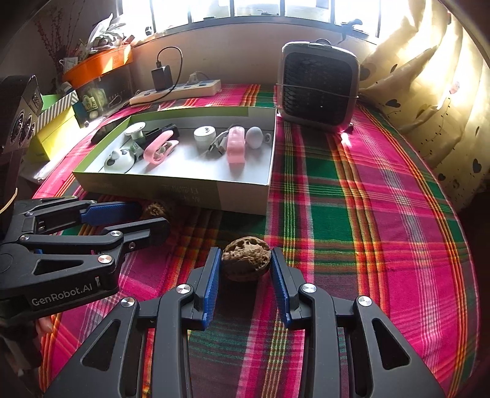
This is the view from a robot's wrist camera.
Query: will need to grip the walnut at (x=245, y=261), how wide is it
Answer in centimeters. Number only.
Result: 2.9
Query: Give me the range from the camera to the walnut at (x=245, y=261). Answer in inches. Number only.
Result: 4.1
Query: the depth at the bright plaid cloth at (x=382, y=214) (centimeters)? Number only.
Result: 15.1
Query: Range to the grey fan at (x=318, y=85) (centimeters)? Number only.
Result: 20.0
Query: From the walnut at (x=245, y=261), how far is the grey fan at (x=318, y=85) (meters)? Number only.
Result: 0.236
